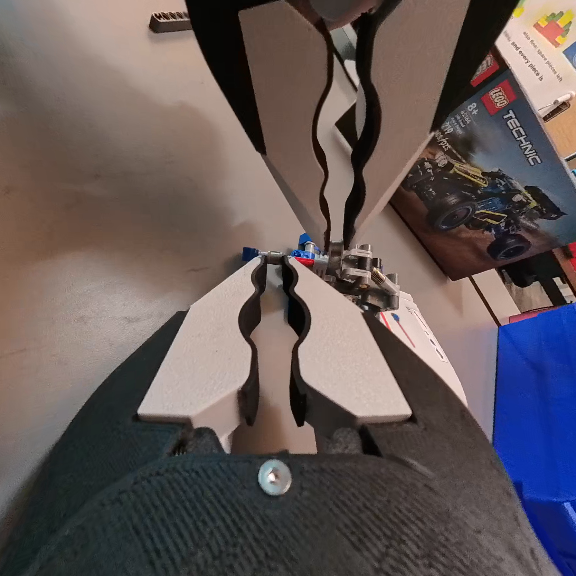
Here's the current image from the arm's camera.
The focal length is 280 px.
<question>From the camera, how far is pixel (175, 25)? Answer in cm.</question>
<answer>19.7 cm</answer>
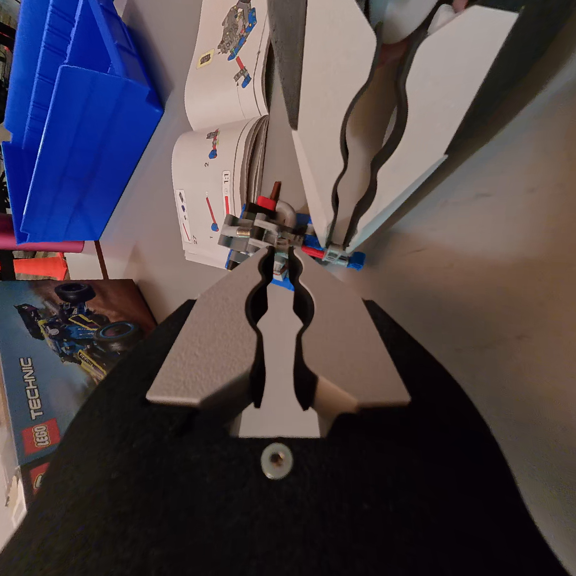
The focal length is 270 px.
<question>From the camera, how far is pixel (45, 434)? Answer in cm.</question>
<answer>20.5 cm</answer>
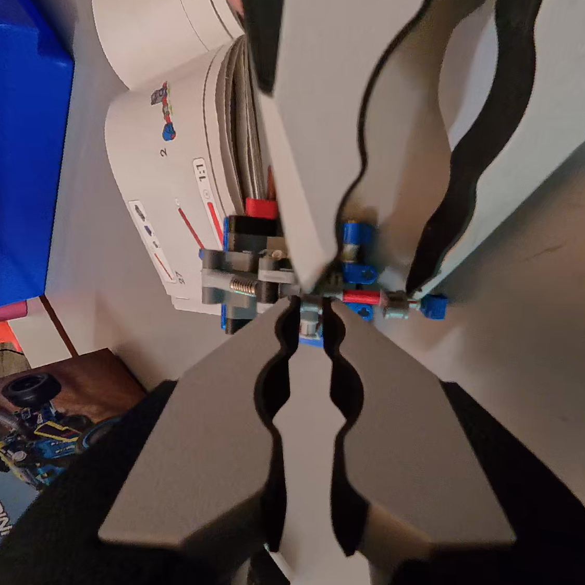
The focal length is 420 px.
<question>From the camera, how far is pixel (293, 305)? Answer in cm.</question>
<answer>12.9 cm</answer>
